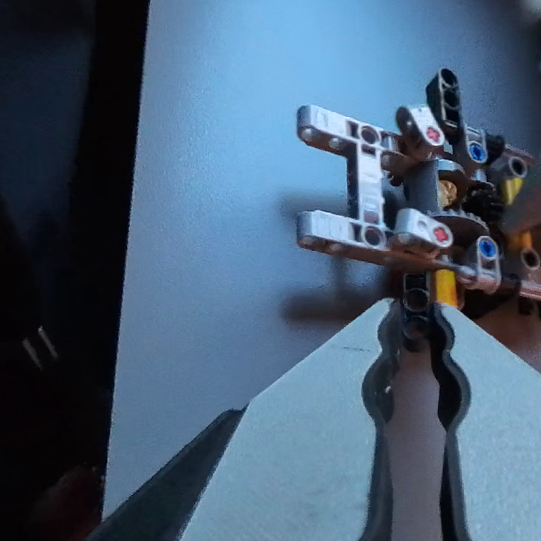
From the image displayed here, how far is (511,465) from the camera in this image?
74 mm

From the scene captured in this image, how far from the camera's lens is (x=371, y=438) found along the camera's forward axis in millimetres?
86

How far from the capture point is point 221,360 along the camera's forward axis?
152 millimetres

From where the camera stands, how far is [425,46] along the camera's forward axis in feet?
0.709

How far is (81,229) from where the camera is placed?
0.601 ft

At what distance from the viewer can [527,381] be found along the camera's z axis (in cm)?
9.3
